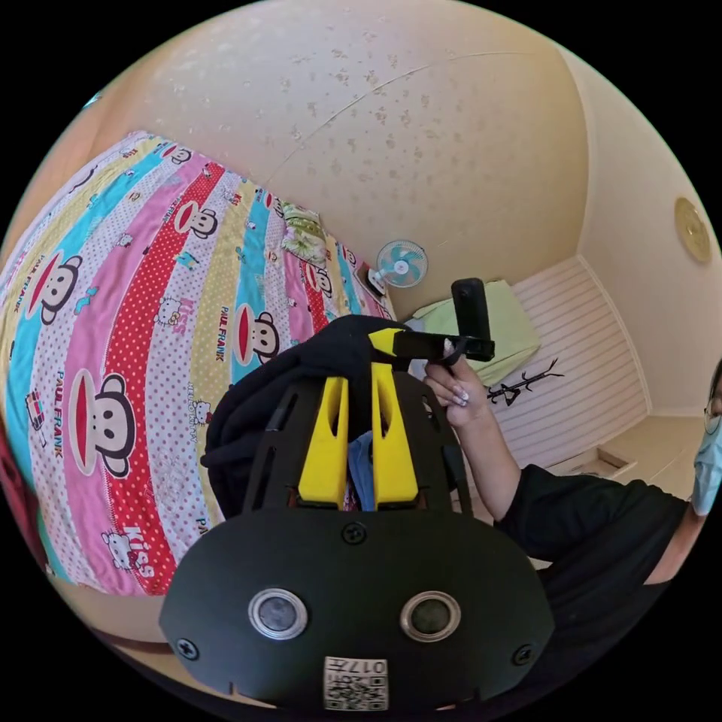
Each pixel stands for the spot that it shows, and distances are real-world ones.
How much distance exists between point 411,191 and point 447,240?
523 mm

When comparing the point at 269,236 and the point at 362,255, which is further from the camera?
the point at 362,255

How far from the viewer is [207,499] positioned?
296mm

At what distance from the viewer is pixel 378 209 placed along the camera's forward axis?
3.539 feet

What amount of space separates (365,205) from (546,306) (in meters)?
2.133

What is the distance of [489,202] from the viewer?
40.42 inches

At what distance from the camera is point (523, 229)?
4.016ft

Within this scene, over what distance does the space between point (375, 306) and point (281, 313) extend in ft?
2.449

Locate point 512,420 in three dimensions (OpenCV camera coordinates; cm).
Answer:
(156.4, 55.5, 185.4)

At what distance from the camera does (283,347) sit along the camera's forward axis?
24.81 inches

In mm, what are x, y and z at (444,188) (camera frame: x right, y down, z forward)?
(498, -1096, 956)

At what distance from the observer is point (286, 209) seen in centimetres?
87.2

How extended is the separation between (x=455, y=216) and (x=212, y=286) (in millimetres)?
1500

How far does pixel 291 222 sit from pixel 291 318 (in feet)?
1.889

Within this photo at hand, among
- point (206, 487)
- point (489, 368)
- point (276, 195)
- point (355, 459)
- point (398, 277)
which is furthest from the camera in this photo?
point (489, 368)

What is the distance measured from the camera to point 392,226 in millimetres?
1204

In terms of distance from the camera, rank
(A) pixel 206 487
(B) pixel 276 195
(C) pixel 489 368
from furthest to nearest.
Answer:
1. (C) pixel 489 368
2. (B) pixel 276 195
3. (A) pixel 206 487

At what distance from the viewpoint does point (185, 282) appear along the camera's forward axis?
404 mm

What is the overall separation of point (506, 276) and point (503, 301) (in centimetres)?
29.8

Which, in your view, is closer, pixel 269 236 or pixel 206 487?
pixel 206 487

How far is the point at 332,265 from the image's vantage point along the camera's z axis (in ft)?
3.529

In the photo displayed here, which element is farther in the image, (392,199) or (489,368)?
(489,368)

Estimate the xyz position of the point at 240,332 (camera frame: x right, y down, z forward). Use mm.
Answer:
(-337, -98, 515)
